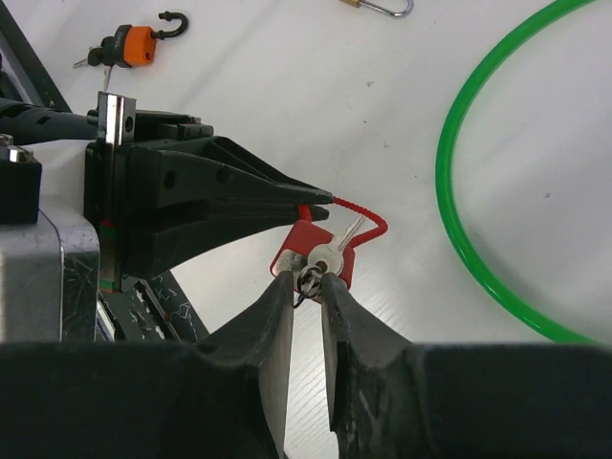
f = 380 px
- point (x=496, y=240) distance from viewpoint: 0.281m
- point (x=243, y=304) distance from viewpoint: 0.348m
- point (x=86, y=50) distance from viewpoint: 0.474m
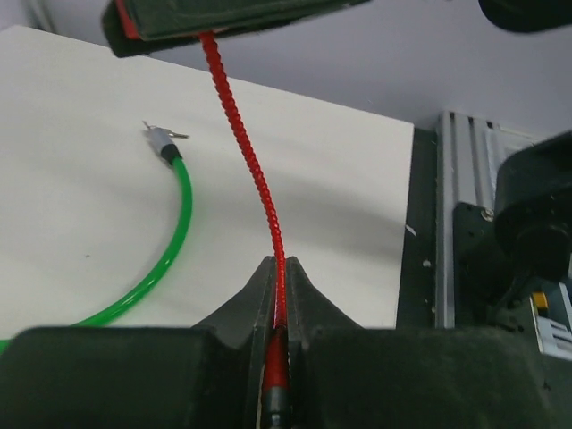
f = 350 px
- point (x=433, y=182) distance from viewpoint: 0.470m
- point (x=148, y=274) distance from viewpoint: 0.307m
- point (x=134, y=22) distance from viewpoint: 0.092m
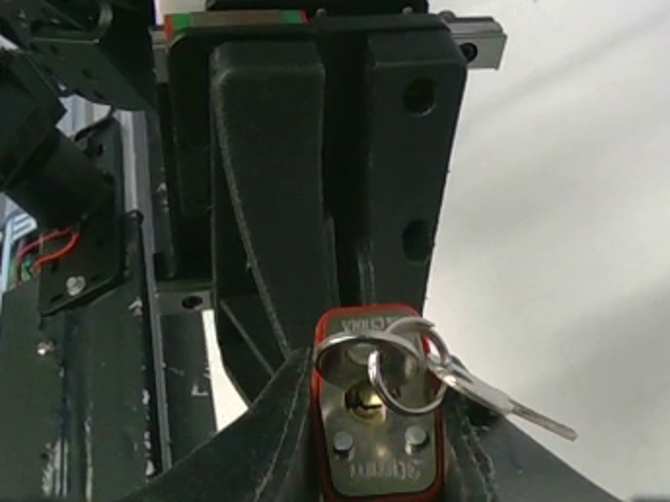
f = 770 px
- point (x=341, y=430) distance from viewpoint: 0.112m
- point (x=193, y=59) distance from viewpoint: 0.158m
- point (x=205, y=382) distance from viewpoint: 0.467m
